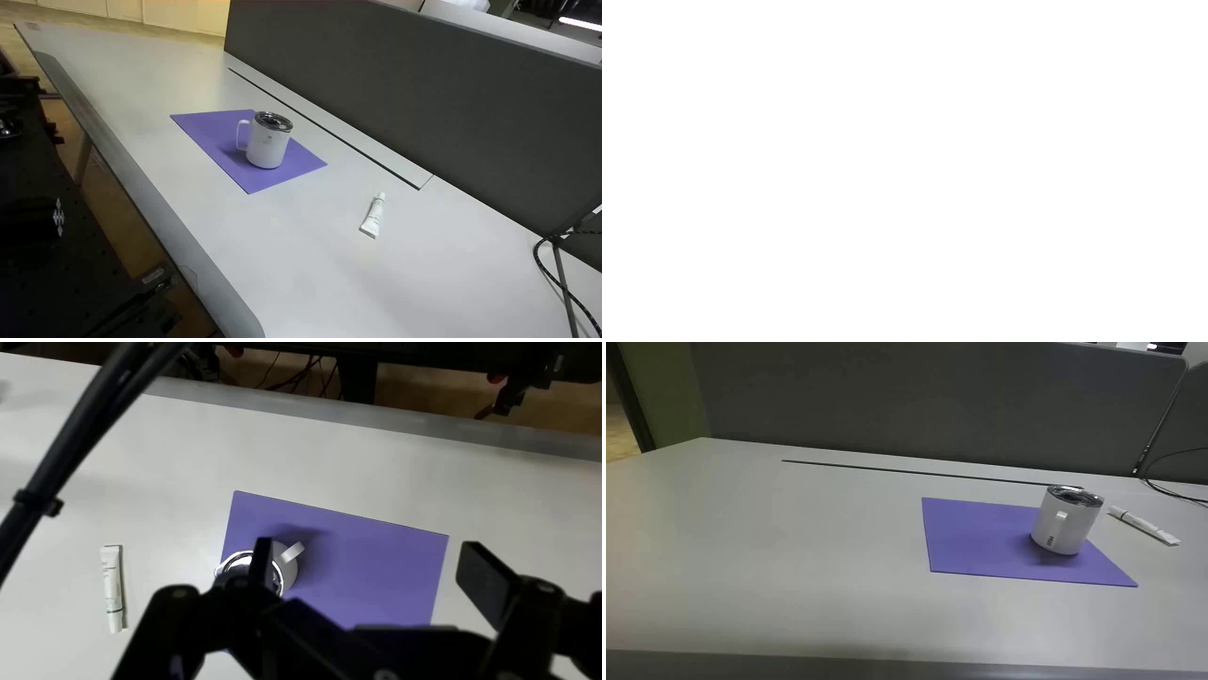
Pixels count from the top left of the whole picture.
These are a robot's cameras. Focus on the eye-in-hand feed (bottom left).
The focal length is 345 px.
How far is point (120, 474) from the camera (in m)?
0.570
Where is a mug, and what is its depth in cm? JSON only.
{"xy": [291, 572], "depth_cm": 48.0}
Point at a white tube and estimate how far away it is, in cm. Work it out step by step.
Location: (111, 588)
Endpoints: (110, 546), (112, 632)
Size in pixels = √((112 - 110)² + (632 - 546)²) = 86 px
Actual size ≈ 14.2 cm
Distance = focal length × actual size / size in pixels = 345 × 14.2 / 86 = 57.0 cm
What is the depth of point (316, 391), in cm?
137.1
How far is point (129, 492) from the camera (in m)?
0.569
